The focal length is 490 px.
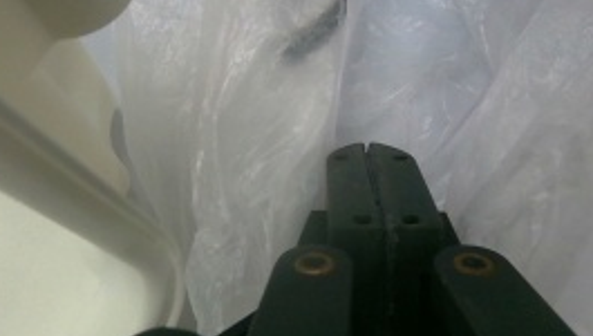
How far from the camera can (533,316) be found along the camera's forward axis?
0.06 m

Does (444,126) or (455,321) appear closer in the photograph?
(455,321)

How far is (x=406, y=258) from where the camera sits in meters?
0.08

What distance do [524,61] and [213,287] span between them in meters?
0.09

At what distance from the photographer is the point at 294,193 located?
9.6 centimetres

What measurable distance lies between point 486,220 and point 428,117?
0.03 m

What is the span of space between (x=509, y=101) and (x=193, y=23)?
0.07 m

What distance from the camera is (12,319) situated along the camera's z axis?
0.11 m

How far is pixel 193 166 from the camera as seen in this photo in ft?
0.33

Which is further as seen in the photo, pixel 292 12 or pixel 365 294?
pixel 292 12

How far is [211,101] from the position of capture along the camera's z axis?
0.334ft

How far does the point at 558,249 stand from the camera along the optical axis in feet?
0.32

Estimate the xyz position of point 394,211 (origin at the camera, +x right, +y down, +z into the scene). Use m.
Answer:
(0.016, 0.007, 0.079)

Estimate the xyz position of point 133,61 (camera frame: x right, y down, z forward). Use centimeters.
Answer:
(-3.4, -2.2, 10.3)

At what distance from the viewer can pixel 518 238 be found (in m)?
0.10

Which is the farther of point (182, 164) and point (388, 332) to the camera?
point (182, 164)

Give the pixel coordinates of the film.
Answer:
(562, 110)

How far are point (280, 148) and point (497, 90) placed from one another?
55 millimetres
